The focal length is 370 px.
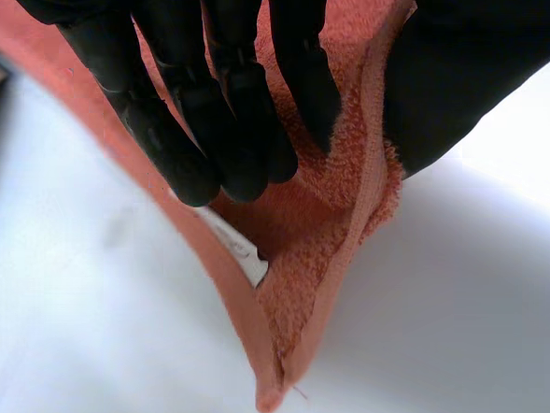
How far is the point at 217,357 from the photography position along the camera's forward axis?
213 millimetres

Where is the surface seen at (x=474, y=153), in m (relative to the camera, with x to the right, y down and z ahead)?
(0.109, -0.029, 0.197)

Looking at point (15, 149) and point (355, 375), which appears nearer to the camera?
point (355, 375)

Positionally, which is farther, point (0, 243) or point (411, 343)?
point (0, 243)

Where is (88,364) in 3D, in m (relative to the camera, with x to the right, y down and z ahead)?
(-0.116, 0.098, 0.228)

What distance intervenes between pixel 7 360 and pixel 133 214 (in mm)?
123

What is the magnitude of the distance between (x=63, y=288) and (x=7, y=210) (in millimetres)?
75

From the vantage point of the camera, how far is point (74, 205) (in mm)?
253

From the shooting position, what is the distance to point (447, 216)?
0.641ft

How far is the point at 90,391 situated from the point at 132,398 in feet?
0.093

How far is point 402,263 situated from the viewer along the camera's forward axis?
0.196 m

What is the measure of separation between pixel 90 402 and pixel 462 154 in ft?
0.860

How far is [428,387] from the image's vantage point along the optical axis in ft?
0.600

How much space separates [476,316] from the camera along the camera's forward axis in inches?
7.24

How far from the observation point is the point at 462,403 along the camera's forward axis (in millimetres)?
178

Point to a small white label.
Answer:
(238, 251)

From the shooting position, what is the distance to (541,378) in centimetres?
17.4

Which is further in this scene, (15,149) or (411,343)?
(15,149)
